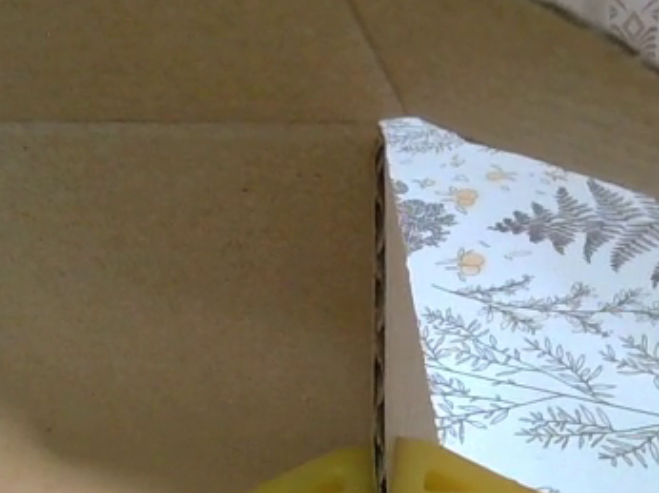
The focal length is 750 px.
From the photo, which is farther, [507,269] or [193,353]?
[507,269]

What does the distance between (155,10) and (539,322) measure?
0.856 ft

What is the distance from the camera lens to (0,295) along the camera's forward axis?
0.118 metres

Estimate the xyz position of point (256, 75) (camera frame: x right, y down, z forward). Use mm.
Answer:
(-7, -16, 69)

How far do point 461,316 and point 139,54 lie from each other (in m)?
0.253

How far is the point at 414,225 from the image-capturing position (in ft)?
1.207

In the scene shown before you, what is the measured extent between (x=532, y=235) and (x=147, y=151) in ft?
0.938

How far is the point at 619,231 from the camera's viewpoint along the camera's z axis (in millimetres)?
341

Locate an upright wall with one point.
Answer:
(381, 396)

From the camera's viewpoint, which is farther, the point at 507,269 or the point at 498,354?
the point at 507,269

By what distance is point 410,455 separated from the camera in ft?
0.285

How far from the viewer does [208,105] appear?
0.077 metres

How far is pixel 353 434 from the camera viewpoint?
11.5 cm

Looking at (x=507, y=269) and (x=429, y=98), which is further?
(x=507, y=269)

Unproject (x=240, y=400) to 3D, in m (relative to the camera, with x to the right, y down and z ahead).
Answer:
(-0.014, 0.024, 0.120)

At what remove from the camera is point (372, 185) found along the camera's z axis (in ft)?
0.267

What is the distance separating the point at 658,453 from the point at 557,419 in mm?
34

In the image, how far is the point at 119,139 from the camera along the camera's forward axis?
0.086m
